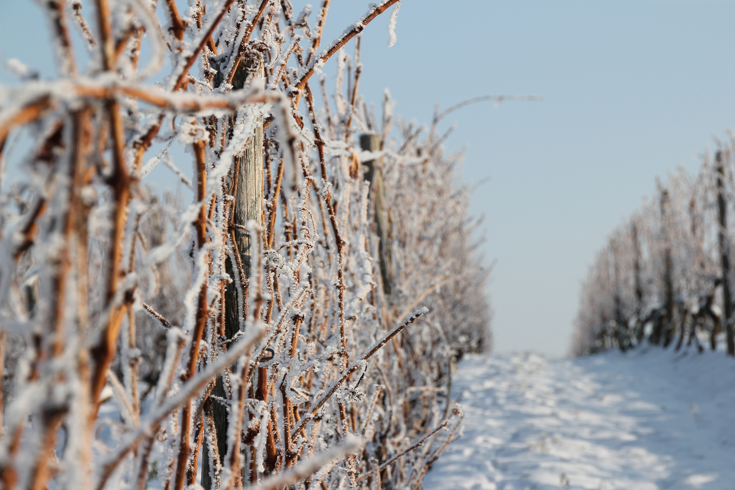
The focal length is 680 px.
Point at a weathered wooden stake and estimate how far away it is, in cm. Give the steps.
Pixel: (379, 208)
Opposite edges: (369, 133), (389, 295)
Size in pixels = sqrt((389 - 369)**2 + (295 - 133)**2) = 163 px
Real size ~ 85.0 cm
Distance from the camera = focal length * real size / size in pixels = 680 * 85.0 / 163 = 354.6 cm
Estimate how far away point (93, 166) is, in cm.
126.2
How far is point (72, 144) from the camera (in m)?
1.216
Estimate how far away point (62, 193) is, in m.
1.215
